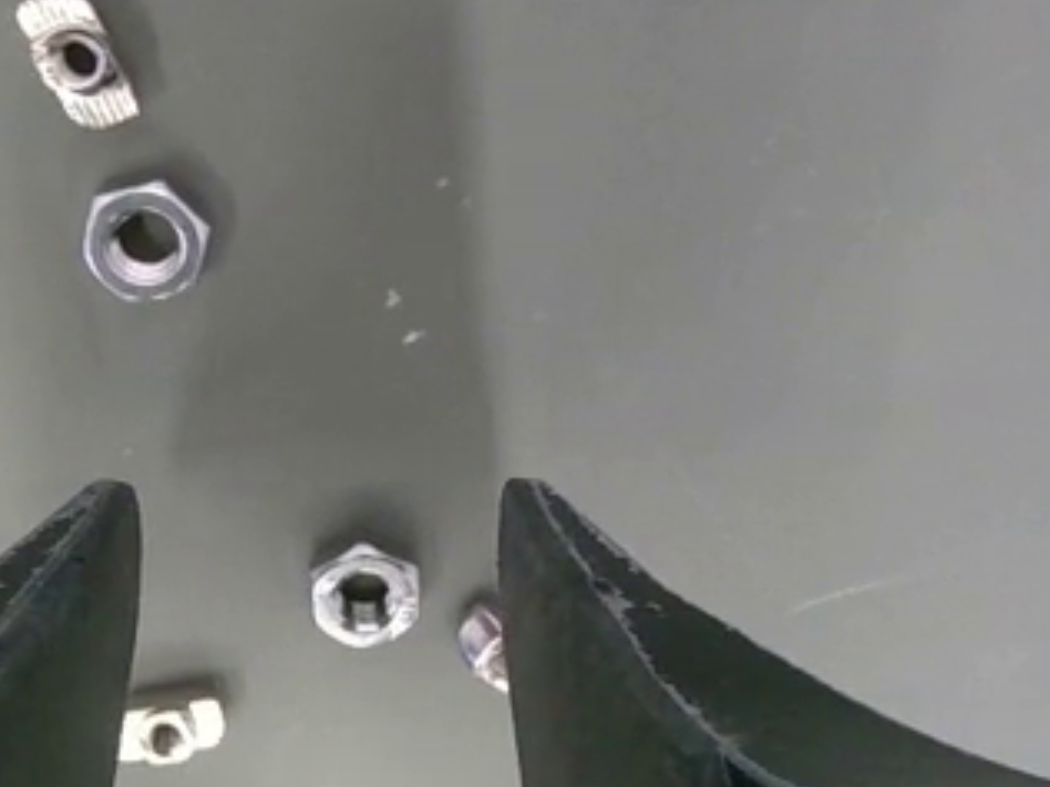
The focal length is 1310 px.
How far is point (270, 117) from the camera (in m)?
0.14
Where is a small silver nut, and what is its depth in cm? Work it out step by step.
Position in the image: (367, 589)
Opposite edges: (314, 596), (417, 596)
Span in pixels = 417 - 314 = 103 px
True span ≈ 1.3 cm
Depth = focal length · true span / span in pixels = 1310 · 1.3 / 103 = 16.5 cm
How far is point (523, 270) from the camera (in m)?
0.15
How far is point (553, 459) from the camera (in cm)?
16.1
